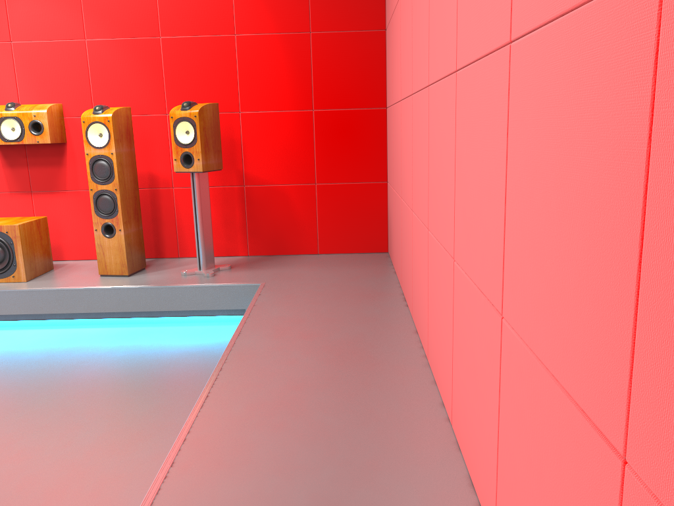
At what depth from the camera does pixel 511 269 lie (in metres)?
1.04

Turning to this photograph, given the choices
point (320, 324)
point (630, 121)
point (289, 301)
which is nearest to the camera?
point (630, 121)

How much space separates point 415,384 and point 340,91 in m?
2.48

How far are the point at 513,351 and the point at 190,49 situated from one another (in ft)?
11.4

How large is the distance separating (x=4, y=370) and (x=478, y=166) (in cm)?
263

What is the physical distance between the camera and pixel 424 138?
2.15m

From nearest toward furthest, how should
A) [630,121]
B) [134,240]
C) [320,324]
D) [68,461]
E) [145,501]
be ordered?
1. [630,121]
2. [145,501]
3. [68,461]
4. [320,324]
5. [134,240]

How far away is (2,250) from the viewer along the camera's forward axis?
3.57 metres

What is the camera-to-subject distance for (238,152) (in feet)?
13.2

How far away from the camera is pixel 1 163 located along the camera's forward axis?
406cm

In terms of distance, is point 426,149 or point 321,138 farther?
point 321,138

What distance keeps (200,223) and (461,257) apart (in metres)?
2.42

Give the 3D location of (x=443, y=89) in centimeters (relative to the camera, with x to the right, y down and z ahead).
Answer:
(31, -48, 171)

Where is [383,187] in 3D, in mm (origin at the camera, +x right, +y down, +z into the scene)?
(323, -456, 4064)

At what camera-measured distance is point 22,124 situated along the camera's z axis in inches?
149

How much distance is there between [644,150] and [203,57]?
147 inches

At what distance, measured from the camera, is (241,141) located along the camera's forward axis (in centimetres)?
401

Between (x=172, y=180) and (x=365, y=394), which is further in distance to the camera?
(x=172, y=180)

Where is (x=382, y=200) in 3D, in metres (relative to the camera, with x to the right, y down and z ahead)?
(0.32, -0.37, 4.08)

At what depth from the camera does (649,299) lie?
22.4 inches

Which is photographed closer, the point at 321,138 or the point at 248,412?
the point at 248,412

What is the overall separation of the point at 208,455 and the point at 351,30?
3062 millimetres

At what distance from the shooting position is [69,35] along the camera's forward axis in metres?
3.88
